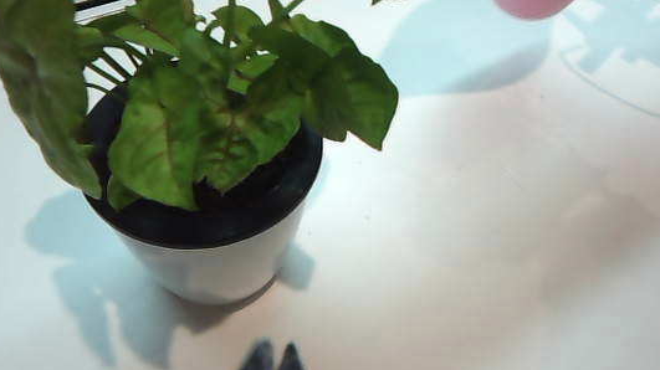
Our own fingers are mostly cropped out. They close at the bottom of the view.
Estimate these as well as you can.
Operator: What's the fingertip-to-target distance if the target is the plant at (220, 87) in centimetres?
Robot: 15.4 centimeters
